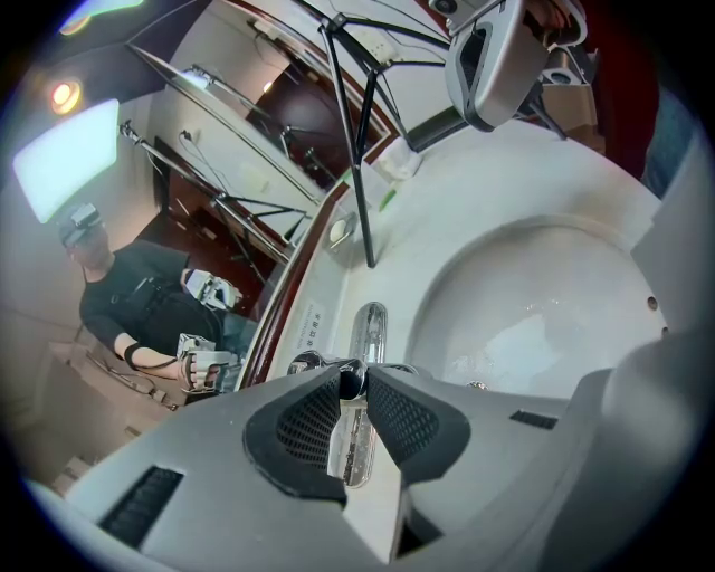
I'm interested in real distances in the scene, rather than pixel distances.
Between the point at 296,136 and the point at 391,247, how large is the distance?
64.6 centimetres

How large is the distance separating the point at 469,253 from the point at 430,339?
139 mm

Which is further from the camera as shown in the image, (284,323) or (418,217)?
(418,217)

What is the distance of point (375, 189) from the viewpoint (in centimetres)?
45.9

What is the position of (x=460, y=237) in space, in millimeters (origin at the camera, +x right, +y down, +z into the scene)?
(171, -74, 239)

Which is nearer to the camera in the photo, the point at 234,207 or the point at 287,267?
the point at 287,267

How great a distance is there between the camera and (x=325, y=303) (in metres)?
0.33

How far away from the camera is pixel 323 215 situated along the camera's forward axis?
0.41 metres

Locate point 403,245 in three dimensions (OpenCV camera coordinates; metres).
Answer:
(0.099, -0.077, 0.325)

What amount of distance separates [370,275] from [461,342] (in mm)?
212

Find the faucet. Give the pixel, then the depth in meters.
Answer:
[371,332], 0.256 meters

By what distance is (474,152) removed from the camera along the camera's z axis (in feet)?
1.06

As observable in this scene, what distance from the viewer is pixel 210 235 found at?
47.99 inches

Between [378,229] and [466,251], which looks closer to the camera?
[466,251]

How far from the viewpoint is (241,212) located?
508mm

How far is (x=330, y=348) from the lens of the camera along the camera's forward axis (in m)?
0.30

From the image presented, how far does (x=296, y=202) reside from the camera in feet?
2.52

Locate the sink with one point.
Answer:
[560,291]

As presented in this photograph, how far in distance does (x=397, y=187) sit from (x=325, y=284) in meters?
0.39
